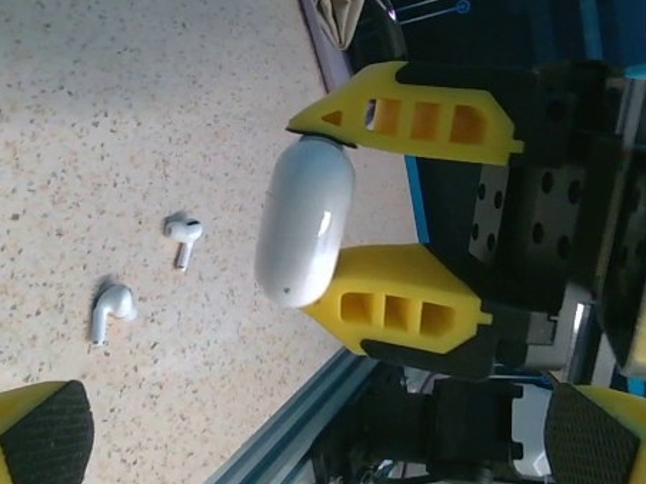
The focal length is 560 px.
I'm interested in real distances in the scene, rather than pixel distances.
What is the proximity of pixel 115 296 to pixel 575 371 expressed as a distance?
220mm

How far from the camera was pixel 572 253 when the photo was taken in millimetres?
154

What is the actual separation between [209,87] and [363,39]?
0.265 metres

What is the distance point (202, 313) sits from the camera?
0.364 metres

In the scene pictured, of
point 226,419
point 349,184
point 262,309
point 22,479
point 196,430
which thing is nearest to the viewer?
point 22,479

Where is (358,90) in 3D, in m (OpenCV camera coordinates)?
(0.010, -0.043, 0.156)

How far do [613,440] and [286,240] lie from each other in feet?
0.268

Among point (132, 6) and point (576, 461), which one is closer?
point (576, 461)

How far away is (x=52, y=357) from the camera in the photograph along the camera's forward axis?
268 millimetres

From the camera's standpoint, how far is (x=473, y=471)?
45.9 cm

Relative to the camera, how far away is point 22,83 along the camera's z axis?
0.261m

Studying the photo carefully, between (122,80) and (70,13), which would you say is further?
(122,80)

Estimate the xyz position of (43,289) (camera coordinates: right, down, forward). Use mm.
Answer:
(-135, 23, 266)

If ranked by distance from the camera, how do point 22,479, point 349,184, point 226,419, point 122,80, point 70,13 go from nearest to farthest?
point 22,479, point 349,184, point 70,13, point 122,80, point 226,419

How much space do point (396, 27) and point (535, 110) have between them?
568 millimetres

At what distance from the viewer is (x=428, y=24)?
28.96 inches

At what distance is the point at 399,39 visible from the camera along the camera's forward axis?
0.670 meters

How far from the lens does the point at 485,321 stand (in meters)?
0.163

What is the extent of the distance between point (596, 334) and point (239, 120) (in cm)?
31.0

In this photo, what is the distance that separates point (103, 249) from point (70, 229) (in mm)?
23

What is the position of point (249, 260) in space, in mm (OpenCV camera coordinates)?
(-55, 13, 414)

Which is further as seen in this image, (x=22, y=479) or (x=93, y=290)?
(x=93, y=290)

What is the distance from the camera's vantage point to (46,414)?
0.082 m
